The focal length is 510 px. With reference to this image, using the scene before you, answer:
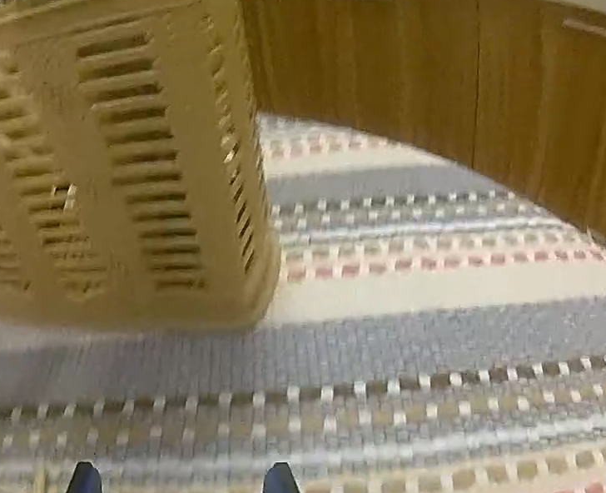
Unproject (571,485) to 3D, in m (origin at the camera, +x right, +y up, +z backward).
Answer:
(0.103, -0.078, -0.154)

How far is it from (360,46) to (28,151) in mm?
1057

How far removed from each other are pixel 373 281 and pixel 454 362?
0.189 ft

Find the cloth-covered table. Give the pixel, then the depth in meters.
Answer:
(479, 332), 0.215 meters

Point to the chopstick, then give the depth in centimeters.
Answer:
(40, 490), 15.6 centimeters

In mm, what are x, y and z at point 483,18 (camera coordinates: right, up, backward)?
(389, 480, -945)

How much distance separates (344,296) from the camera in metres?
0.235

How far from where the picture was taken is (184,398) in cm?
19.1

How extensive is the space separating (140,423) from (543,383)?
0.546ft

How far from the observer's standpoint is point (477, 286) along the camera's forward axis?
0.783 feet

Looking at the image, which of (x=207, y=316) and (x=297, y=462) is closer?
(x=297, y=462)

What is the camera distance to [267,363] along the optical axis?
0.671 feet

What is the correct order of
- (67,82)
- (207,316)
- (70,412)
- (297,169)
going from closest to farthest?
(67,82), (70,412), (207,316), (297,169)

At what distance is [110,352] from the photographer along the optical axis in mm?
212

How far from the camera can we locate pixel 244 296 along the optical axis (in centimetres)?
21.3

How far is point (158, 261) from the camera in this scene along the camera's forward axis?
0.650 ft

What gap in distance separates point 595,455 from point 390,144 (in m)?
0.242

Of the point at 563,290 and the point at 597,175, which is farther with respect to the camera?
the point at 597,175

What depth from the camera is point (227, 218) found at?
18.7cm
